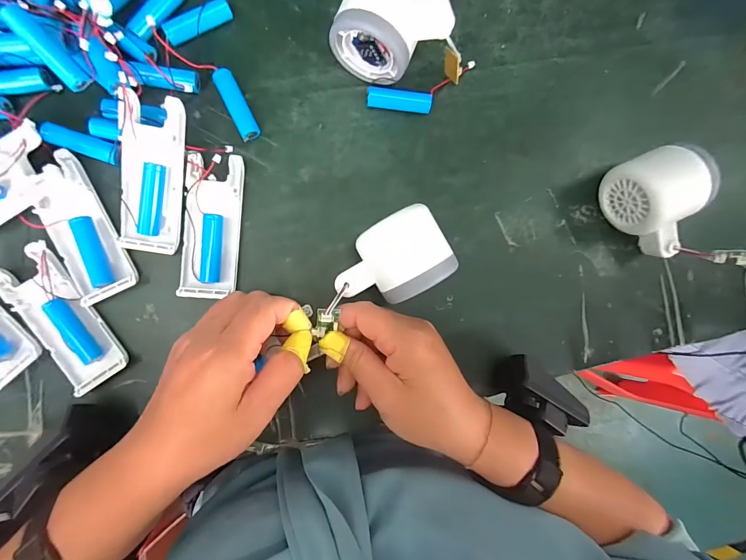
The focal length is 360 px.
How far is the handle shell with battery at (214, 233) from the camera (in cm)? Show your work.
Opposite edges: (228, 154), (216, 298)
Actual span ≈ 10.8 cm
Span in the image = sqrt((228 - 216)^2 + (298 - 154)^2) = 144 px
Distance = focal length * actual span / span in the image = 360 * 10.8 / 144 = 27.0 cm
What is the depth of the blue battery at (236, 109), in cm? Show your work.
Opposite edges: (217, 67), (253, 139)
Actual span ≈ 6.0 cm
Span in the image = sqrt((253 - 217)^2 + (139 - 67)^2) = 80 px
Distance = focal length * actual span / span in the image = 360 * 6.0 / 80 = 27.0 cm
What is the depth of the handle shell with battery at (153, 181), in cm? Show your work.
Opposite edges: (166, 96), (166, 255)
Actual span ≈ 11.2 cm
Span in the image = 255 - 96 = 159 px
Distance = focal length * actual span / span in the image = 360 * 11.2 / 159 = 25.4 cm
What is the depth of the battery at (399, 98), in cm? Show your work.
Opposite edges: (367, 96), (432, 104)
Actual span ≈ 5.2 cm
Span in the image = sqrt((432 - 367)^2 + (104 - 96)^2) = 65 px
Distance = focal length * actual span / span in the image = 360 * 5.2 / 65 = 28.8 cm
